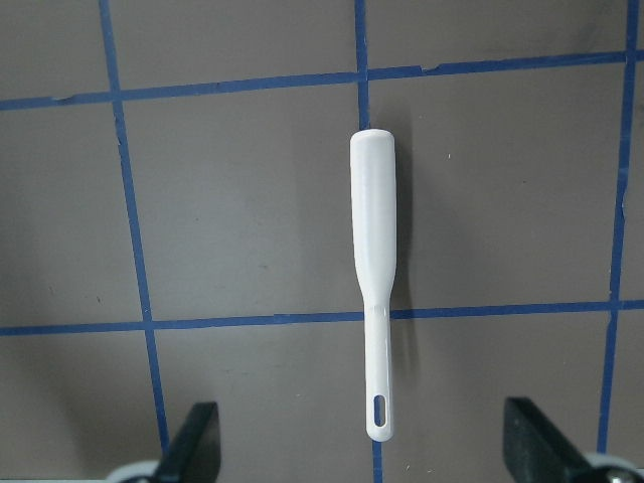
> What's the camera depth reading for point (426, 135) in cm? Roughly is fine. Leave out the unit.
45
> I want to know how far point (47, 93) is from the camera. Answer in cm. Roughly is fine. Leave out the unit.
45
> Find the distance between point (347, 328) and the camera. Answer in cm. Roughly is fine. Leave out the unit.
49
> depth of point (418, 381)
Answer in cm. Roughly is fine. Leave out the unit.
50
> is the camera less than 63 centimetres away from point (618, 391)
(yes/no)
Yes.
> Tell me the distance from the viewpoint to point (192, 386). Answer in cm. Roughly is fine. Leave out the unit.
51
